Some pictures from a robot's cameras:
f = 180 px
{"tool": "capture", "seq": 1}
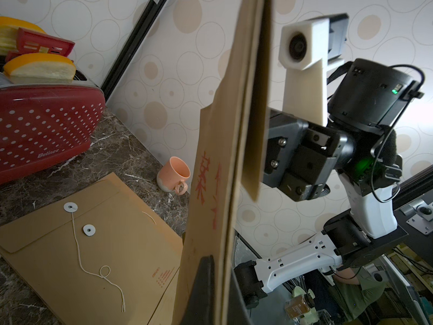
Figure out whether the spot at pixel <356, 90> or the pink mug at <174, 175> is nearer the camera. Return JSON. {"result": "spot at pixel <356, 90>"}
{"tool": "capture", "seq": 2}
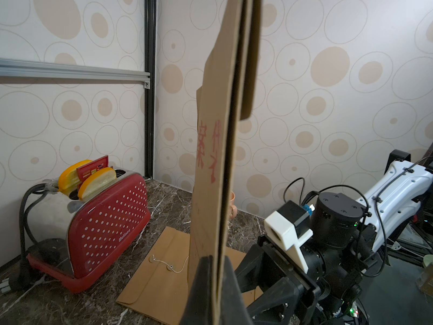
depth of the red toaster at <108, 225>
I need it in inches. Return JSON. {"result_in": 17.0}
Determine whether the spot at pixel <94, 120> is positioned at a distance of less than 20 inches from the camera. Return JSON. {"result": false}
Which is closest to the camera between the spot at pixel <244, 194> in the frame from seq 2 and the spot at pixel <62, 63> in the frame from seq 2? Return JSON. {"result": "spot at pixel <62, 63> in the frame from seq 2"}
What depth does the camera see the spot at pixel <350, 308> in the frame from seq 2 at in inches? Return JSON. {"result_in": 18.4}
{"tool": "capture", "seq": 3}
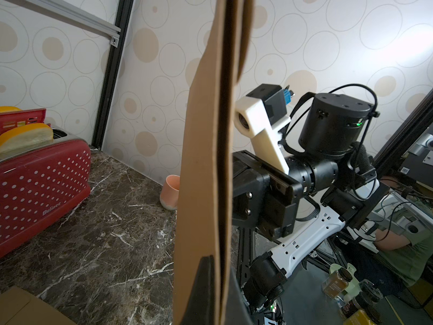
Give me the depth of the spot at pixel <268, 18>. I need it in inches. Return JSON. {"result_in": 22.9}
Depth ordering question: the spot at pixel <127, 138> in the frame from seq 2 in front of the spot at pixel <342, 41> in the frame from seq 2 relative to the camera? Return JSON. {"result": false}
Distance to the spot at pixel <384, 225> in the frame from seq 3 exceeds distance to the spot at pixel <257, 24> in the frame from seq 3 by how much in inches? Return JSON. {"result_in": 3.9}
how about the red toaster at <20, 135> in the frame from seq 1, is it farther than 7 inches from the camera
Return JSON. {"result": true}
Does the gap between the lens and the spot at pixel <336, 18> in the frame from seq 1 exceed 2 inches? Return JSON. {"result": true}
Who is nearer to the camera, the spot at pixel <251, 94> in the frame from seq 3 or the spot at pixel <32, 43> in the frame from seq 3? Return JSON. {"result": "spot at pixel <251, 94> in the frame from seq 3"}
